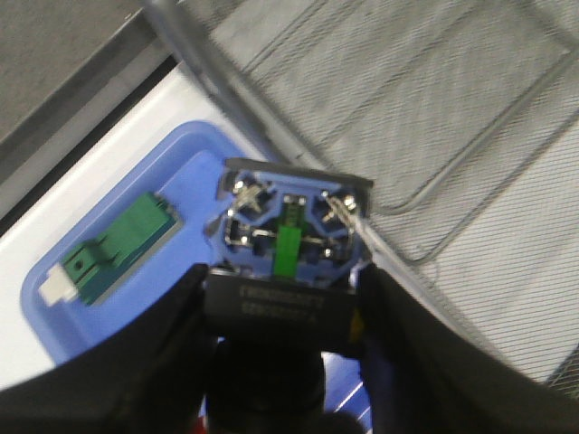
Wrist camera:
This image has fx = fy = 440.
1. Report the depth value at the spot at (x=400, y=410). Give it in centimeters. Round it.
9 cm.
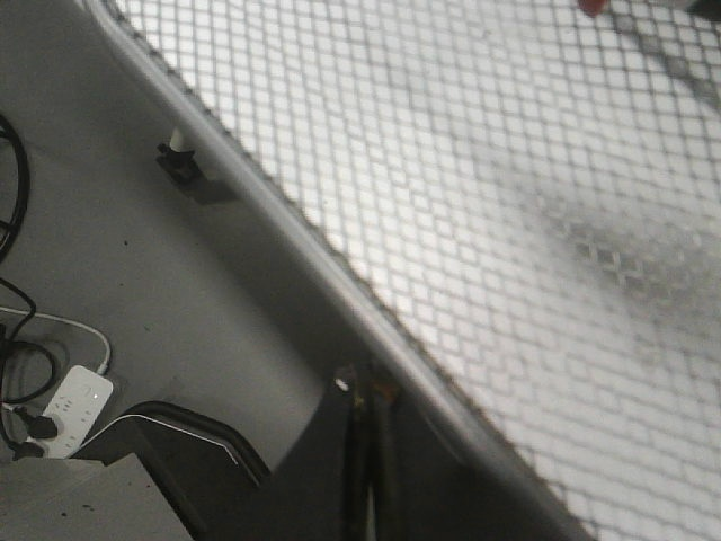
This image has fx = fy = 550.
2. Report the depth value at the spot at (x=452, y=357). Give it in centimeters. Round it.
17 cm.
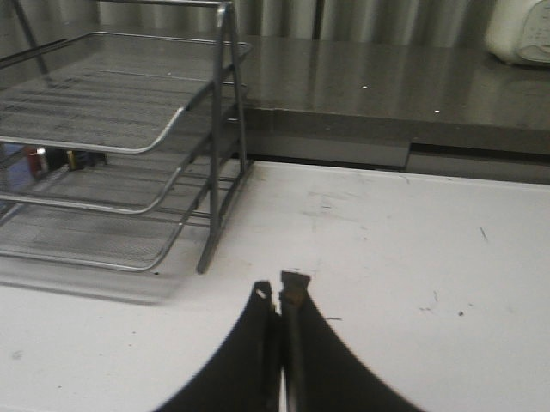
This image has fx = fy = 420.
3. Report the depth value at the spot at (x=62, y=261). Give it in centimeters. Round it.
42 cm.
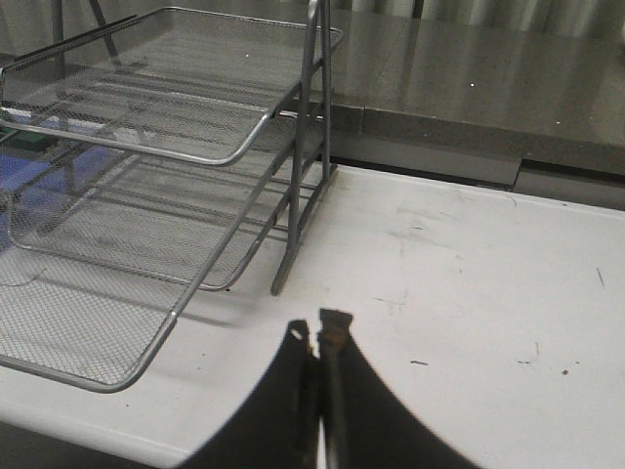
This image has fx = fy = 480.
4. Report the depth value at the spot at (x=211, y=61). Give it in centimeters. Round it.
59 cm.
